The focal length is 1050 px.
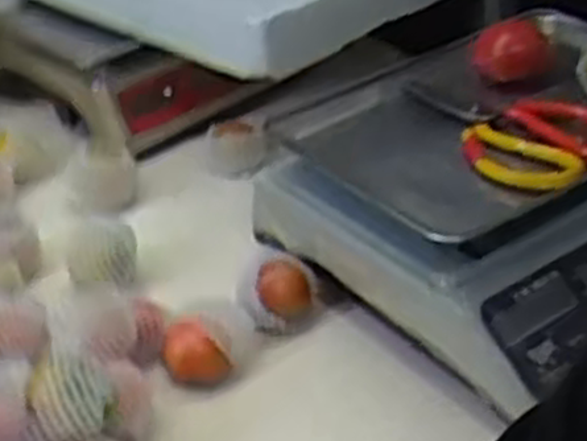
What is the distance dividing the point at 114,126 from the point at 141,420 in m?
0.454

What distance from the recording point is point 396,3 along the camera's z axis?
3.415 feet

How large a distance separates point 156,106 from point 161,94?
0.014 m

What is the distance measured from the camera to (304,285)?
85.2 cm

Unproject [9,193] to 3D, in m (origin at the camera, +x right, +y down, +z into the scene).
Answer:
(-0.287, -0.027, 1.069)

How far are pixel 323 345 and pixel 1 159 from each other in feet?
1.396

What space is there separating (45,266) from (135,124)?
0.709 feet

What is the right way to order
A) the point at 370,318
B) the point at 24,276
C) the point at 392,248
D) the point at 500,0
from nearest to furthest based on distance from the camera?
the point at 392,248 → the point at 370,318 → the point at 24,276 → the point at 500,0

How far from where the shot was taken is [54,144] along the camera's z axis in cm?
116.6

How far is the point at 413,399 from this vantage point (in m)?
0.755

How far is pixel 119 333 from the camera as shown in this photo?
0.778m

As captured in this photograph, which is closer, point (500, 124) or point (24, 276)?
point (500, 124)

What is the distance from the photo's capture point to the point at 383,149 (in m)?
0.843

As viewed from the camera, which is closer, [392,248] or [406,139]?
[392,248]

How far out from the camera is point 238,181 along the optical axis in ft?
3.465

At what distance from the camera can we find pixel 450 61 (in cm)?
92.4

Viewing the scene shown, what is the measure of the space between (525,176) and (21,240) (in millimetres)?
456

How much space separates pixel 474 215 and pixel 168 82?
0.462 m

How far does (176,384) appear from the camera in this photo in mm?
806

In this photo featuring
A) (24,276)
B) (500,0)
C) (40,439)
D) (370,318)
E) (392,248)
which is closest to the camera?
(40,439)

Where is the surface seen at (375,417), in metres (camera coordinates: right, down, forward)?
(0.058, 0.140, 0.751)

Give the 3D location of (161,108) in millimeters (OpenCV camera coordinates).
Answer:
(-139, -118, 1115)

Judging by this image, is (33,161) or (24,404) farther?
(33,161)
